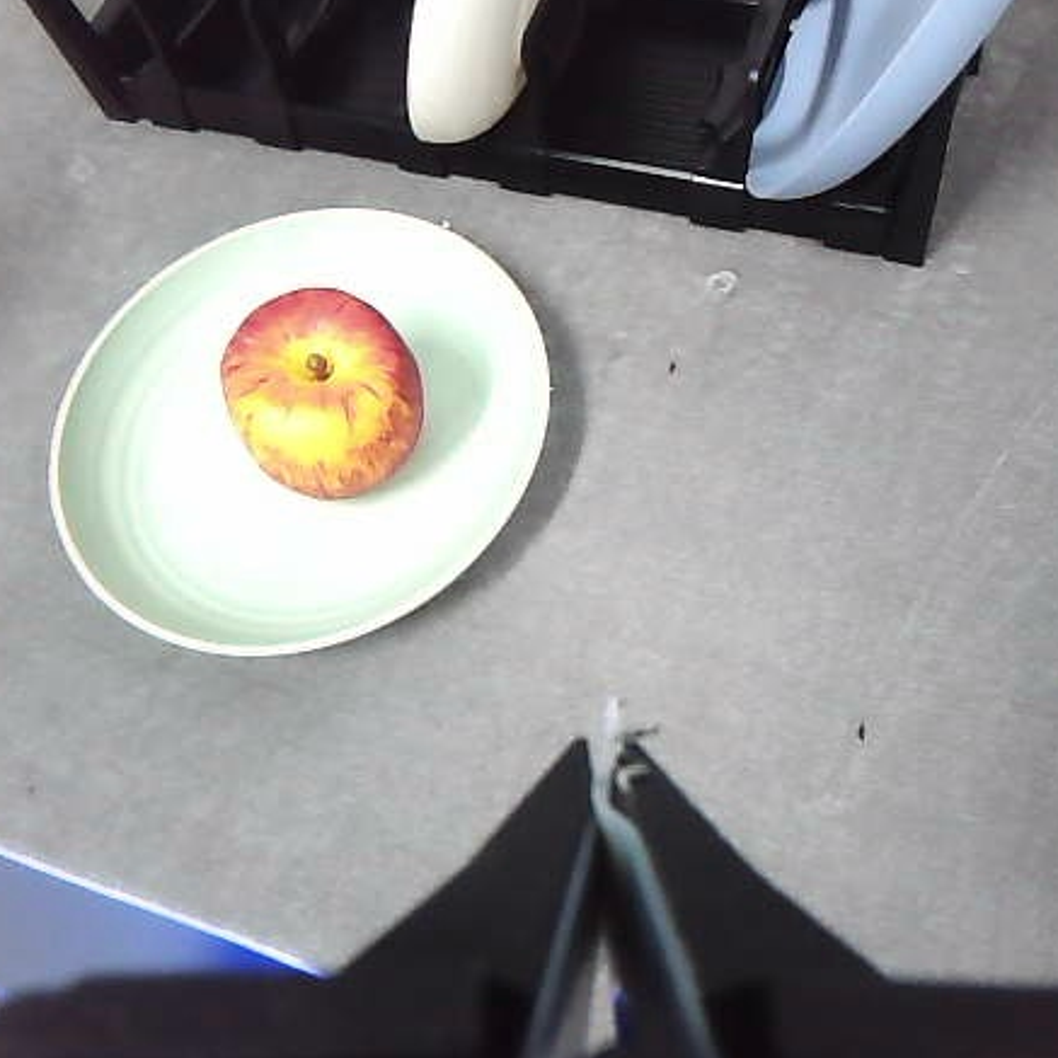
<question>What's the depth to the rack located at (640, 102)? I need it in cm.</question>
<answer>49.5</answer>
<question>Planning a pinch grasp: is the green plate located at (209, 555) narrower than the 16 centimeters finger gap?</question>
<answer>Nope</answer>
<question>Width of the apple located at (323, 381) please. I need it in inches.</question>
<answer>2.6</answer>
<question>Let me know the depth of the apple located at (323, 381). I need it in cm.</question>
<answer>38.4</answer>
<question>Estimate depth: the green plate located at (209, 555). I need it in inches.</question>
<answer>17.0</answer>
